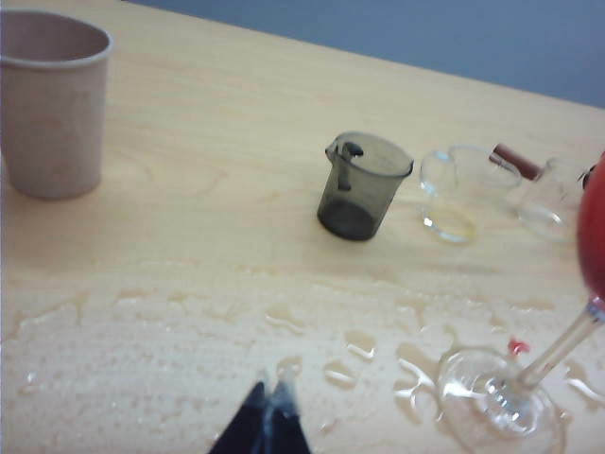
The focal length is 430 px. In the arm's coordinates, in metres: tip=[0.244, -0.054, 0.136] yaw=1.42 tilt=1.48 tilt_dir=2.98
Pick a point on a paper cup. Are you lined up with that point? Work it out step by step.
Paper cup: pixel (50, 103)
Going straight down, the gripper lands: below the picture
Error right in the picture: about -0.129 m
Error up in the picture: about 0.165 m
Picture right, in the arm's axes = (cos(yaw), sin(yaw)) = (cos(1.42), sin(1.42)) = (0.150, 0.989)
Picture up, in the arm's axes = (-sin(yaw), cos(yaw)) = (-0.989, 0.150)
Move = error right * picture right + error up * picture up = -0.129 * (0.150, 0.989) + 0.165 * (-0.989, 0.150) = (-0.183, -0.103) m
New position = tip + move = (0.244, -0.054) + (-0.183, -0.103) = (0.061, -0.157) m
Distance to move = sqrt((-0.183)^2 + (-0.103)^2) = 0.210 m
Lined up (within 0.02 m)? 0.210 >= 0.02, so no
